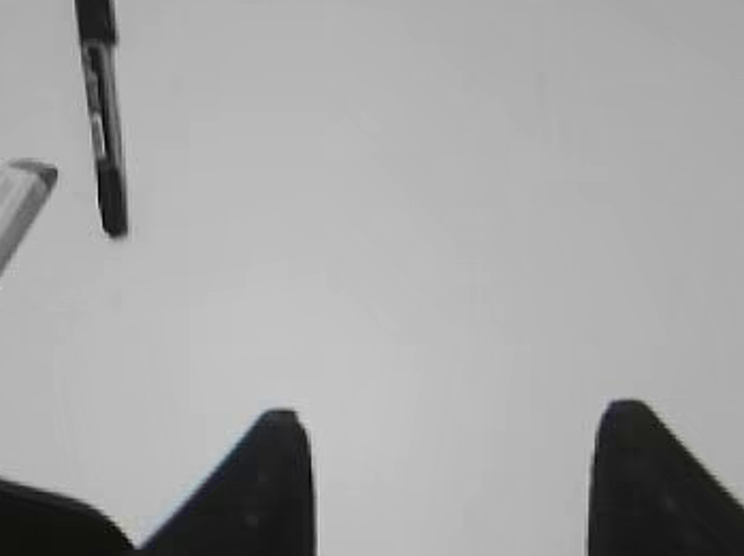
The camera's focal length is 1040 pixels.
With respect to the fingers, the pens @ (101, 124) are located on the left.
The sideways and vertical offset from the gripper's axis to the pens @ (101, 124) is 134 millimetres left and 44 millimetres down.
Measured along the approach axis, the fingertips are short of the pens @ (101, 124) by 302 millimetres.
